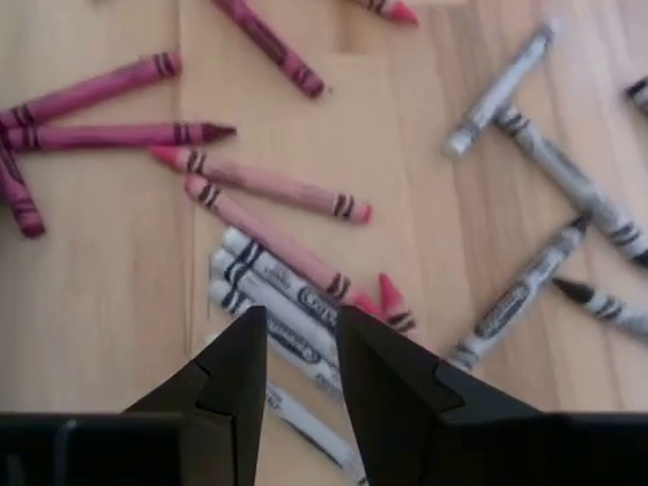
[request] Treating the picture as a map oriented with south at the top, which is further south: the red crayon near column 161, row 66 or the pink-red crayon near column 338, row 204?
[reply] The red crayon
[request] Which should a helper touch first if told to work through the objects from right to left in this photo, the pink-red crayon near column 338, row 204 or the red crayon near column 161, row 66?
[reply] The pink-red crayon
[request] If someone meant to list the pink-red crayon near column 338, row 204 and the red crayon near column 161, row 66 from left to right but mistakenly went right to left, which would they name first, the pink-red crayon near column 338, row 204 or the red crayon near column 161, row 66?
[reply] The pink-red crayon
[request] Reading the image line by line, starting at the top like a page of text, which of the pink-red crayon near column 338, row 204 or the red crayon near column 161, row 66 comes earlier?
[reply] The red crayon
